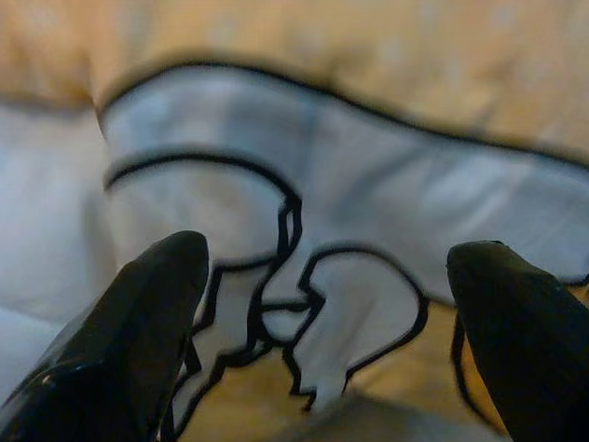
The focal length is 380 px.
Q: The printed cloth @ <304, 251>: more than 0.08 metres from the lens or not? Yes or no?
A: yes
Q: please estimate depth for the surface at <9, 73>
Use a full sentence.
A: The surface at <9, 73> lies at roughly 0.157 metres from the camera.
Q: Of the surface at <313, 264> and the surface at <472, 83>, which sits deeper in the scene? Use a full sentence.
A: Of the pair the surface at <313, 264> and the surface at <472, 83>, the one farther out is the surface at <313, 264>.
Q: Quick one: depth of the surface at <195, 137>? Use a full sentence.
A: The z-distance from the camera to the surface at <195, 137> is 0.160 metres.
